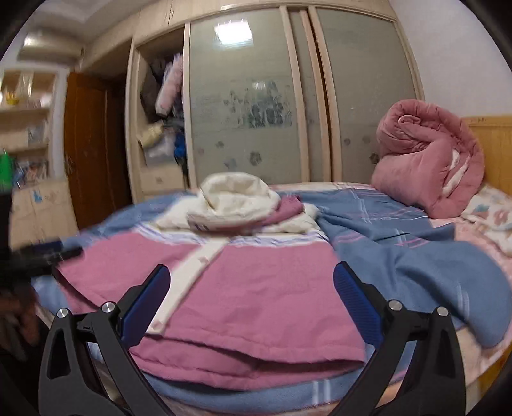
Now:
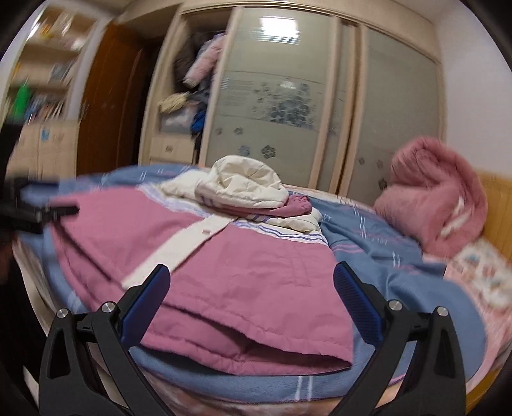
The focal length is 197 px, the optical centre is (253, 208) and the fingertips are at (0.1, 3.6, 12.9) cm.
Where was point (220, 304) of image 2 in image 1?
[221, 329]
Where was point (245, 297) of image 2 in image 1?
[246, 317]
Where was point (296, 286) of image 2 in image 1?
[296, 294]
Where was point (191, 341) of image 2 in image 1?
[201, 369]
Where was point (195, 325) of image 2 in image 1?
[202, 353]
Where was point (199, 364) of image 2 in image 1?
[213, 387]
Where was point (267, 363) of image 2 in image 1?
[280, 374]
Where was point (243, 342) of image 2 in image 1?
[250, 360]
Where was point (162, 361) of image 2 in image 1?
[184, 389]
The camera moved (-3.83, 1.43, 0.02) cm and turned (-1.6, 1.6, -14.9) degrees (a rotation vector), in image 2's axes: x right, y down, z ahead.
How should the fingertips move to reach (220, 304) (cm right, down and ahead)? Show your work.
Match in image 1: (221, 329)
Lens distortion: too large to triangulate
Estimated depth: about 18.5 cm
Right of the camera: about -3.5 cm
Down from the camera: about 9.9 cm
From the fingertips = (right, down, depth) - fingertips = (-3.5, 9.9, 18.5) - (0.1, 3.6, 12.9) = (-3.6, 6.3, 5.6) cm
Between the fingers? no
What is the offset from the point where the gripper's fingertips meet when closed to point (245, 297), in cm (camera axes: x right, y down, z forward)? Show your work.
Match in image 1: (246, 317)
Lens distortion: too large to triangulate
Estimated depth: about 20.8 cm
Right of the camera: about -0.9 cm
Down from the camera: about 10.1 cm
From the fingertips = (right, down, depth) - fingertips = (-0.9, 10.1, 20.8) - (0.1, 3.6, 12.9) = (-1.0, 6.5, 7.9) cm
Between the fingers? no
